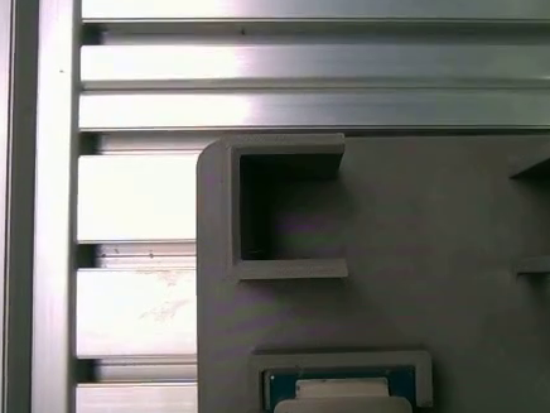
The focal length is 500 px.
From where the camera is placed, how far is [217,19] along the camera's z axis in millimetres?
188

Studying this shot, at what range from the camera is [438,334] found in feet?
0.54

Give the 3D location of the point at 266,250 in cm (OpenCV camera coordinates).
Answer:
(-0.3, 1.5, 16.9)

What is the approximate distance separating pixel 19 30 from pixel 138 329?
115 mm

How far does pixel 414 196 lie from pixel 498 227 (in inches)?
1.23

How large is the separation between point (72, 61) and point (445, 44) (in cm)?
13.6

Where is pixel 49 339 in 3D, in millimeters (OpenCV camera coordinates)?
(-78, 46, 177)

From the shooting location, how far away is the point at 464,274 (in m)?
0.17

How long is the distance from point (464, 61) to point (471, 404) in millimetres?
122

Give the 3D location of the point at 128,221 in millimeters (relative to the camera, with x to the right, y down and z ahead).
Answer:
(-52, 6, 181)

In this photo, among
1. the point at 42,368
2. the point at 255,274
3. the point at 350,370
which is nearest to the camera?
the point at 255,274

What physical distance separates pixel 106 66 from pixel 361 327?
0.13 metres

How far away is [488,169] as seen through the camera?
170 millimetres

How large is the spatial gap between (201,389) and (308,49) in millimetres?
125

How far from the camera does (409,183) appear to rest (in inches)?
6.73

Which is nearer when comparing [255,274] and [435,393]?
[255,274]

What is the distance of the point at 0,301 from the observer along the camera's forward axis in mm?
178

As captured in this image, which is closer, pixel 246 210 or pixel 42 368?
pixel 246 210

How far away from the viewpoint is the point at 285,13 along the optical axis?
0.614ft

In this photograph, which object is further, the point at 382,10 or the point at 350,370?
the point at 382,10

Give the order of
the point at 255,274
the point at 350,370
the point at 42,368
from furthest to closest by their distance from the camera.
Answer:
the point at 42,368 → the point at 350,370 → the point at 255,274

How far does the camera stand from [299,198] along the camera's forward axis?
0.564 feet

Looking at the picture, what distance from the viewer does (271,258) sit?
16.9cm
